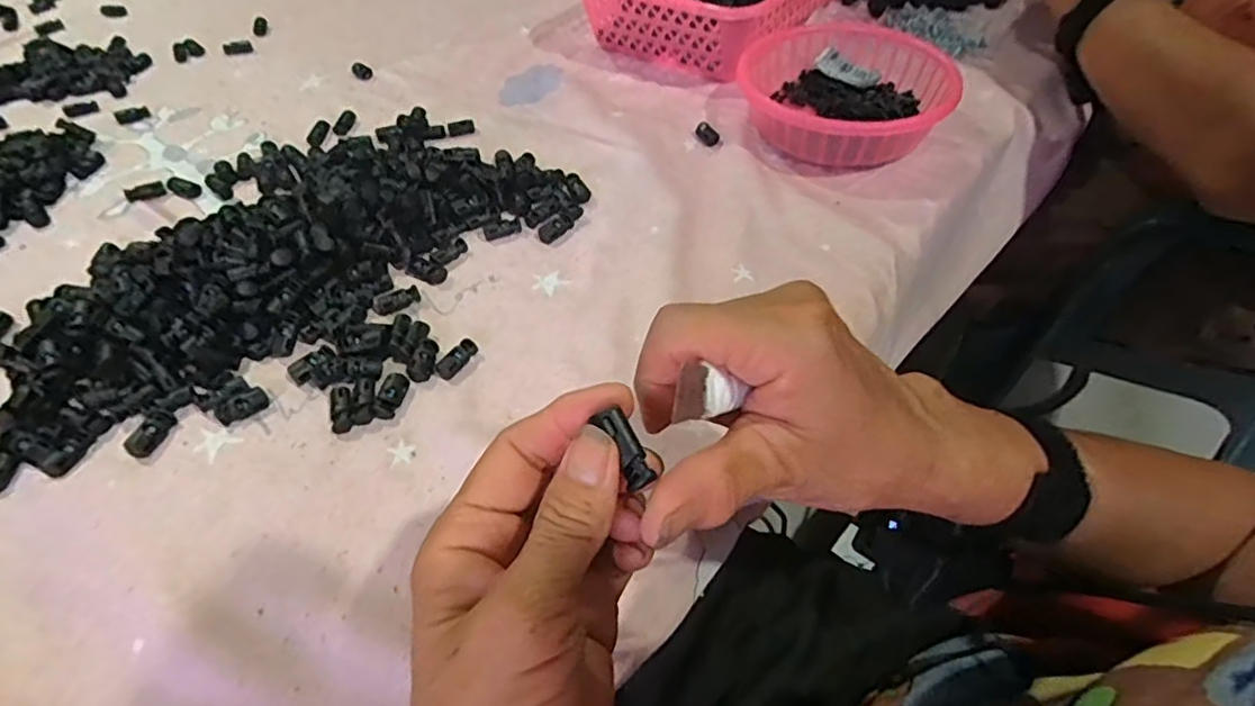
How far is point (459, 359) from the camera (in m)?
0.397
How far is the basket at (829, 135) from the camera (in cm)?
54.7
